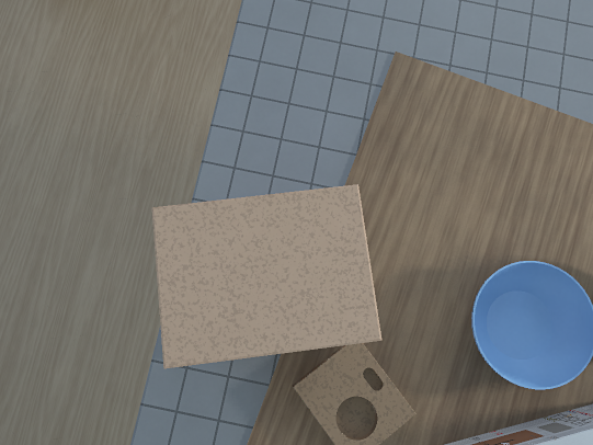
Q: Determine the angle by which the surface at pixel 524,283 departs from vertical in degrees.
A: 45
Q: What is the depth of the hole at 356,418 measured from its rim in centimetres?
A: 1.1
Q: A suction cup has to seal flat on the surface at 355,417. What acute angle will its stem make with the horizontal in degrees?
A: 90
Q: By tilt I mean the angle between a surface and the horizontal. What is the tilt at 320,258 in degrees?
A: 0
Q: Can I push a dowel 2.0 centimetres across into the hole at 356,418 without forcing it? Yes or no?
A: yes
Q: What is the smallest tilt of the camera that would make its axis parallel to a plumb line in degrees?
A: 11
